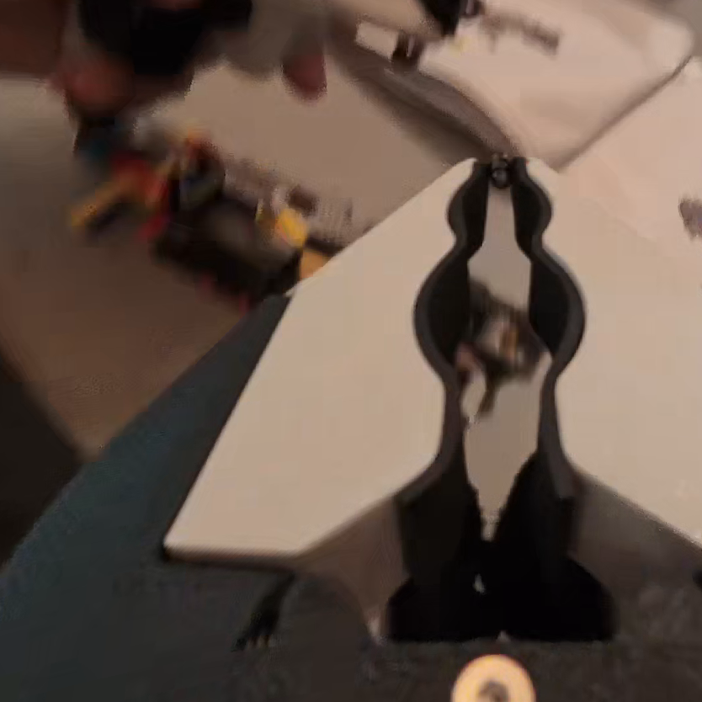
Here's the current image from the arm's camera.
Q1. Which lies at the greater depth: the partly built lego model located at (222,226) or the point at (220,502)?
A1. the partly built lego model located at (222,226)

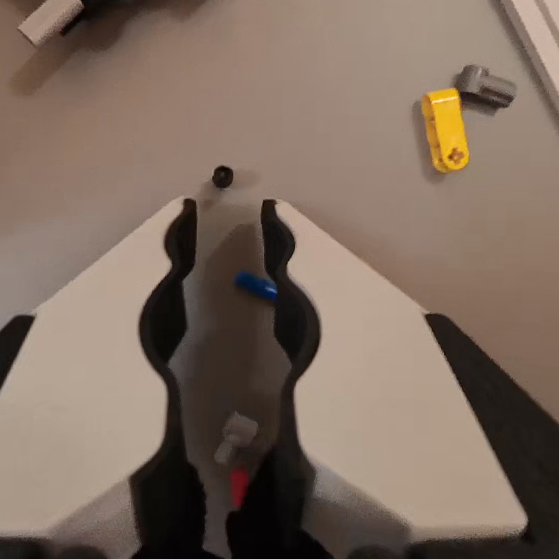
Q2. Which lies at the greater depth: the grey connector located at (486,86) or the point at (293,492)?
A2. the grey connector located at (486,86)

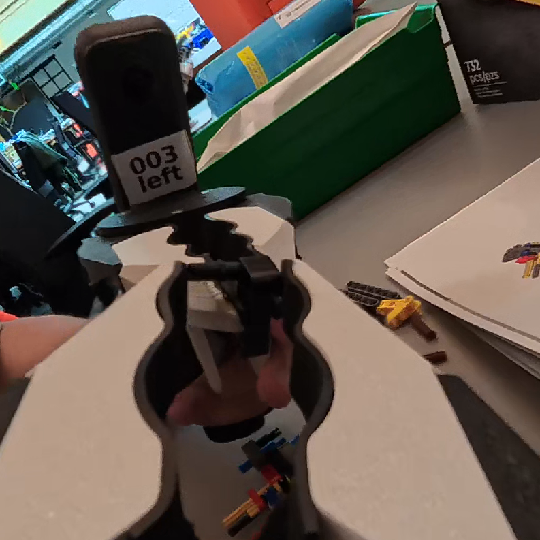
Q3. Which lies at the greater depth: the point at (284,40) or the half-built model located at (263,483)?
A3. the point at (284,40)

